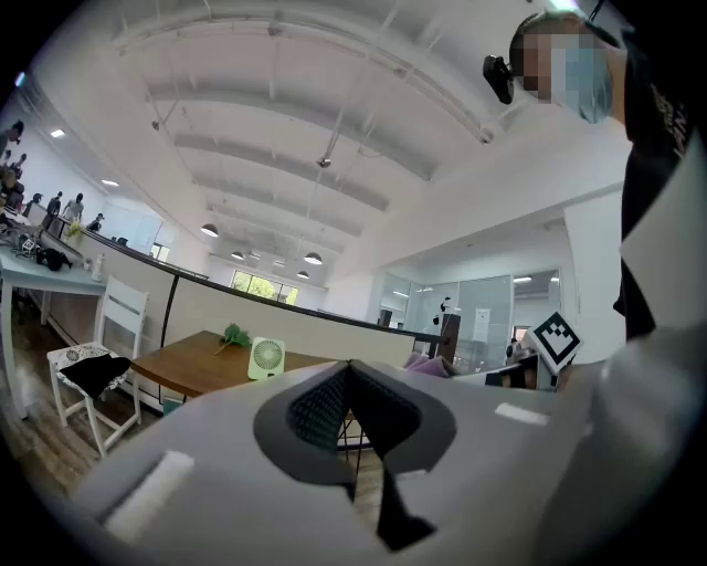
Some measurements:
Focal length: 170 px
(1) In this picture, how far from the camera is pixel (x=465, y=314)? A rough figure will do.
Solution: Around 3.3 m
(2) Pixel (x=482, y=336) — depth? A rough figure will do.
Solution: Around 2.8 m
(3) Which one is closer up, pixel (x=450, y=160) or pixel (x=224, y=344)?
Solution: Pixel (x=224, y=344)
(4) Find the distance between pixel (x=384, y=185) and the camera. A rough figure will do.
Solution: Around 3.2 m
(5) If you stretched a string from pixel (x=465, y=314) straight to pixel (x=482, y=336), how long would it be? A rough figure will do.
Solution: Around 0.6 m
